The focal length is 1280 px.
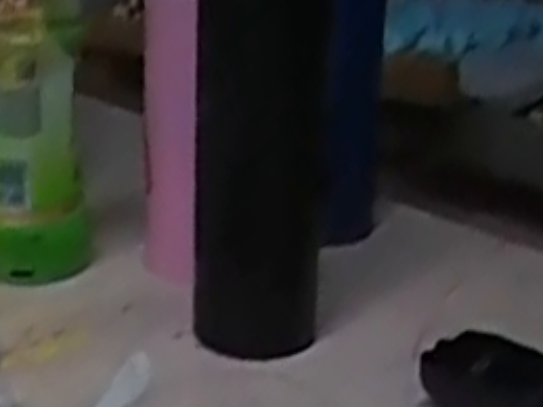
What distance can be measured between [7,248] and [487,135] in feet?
1.404

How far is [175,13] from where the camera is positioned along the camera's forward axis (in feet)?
2.264

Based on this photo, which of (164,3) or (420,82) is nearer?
(164,3)

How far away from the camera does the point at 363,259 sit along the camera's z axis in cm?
79.4

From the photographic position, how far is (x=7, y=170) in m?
0.719

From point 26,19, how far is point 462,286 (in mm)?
292

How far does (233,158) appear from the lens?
641 millimetres

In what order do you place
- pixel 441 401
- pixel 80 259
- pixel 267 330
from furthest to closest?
pixel 80 259
pixel 267 330
pixel 441 401

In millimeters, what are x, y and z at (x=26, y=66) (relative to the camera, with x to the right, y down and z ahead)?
(-131, -74, 681)

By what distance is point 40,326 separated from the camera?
2.252 feet

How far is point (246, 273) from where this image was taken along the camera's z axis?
0.657 meters

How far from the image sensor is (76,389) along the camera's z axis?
625 millimetres

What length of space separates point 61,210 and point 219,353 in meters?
0.137

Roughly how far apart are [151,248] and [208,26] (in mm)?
171

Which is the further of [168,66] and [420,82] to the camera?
[420,82]

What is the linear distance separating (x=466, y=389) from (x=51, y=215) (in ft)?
0.876

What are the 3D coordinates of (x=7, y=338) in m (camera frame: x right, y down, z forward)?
(-0.142, 0.073, 0.682)

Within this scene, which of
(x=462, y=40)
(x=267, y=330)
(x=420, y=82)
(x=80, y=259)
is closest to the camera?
(x=267, y=330)

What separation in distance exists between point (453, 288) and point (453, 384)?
6.11 inches

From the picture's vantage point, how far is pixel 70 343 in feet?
2.192

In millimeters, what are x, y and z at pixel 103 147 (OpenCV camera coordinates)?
(-133, -44, 1013)

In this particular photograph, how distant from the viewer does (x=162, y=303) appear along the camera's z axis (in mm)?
696
